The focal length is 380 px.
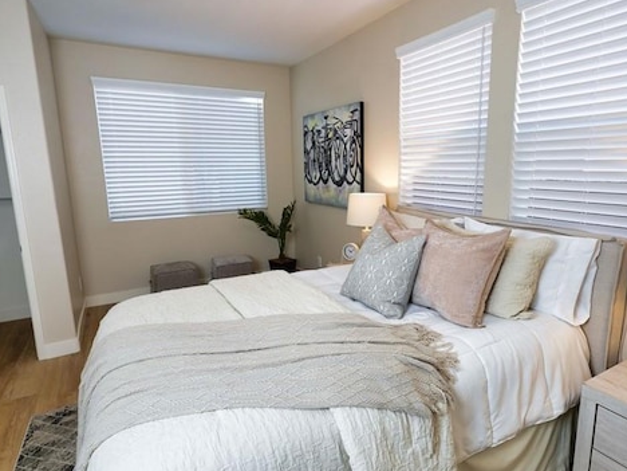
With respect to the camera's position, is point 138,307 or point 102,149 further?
point 102,149

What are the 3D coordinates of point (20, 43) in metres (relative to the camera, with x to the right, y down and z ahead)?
(-1.95, -1.28, 2.71)

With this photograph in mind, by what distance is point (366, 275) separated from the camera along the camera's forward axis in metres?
1.95

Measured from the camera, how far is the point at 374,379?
3.95 feet

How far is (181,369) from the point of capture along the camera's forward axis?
1271mm

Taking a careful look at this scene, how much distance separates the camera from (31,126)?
281 centimetres

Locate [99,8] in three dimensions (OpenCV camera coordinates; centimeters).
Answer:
(-155, -166, 292)

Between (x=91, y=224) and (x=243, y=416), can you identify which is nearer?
(x=243, y=416)

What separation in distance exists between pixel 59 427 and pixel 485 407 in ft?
7.58

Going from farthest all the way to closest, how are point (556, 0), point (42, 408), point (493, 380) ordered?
1. point (42, 408)
2. point (556, 0)
3. point (493, 380)

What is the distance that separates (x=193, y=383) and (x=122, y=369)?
0.97 feet

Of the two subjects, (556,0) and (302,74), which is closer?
(556,0)

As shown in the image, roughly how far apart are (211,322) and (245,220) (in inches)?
119

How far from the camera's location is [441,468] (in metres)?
1.20

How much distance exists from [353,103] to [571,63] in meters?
1.84

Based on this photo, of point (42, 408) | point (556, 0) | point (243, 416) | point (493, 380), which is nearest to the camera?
point (243, 416)

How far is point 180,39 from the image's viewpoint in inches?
141

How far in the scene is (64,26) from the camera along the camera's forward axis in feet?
10.8

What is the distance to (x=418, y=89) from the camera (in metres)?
2.67

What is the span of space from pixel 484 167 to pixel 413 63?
986 mm

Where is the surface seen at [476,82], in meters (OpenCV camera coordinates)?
(1.00, -0.93, 2.24)

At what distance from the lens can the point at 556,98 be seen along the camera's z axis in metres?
1.83

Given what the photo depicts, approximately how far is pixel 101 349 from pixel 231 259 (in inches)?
107
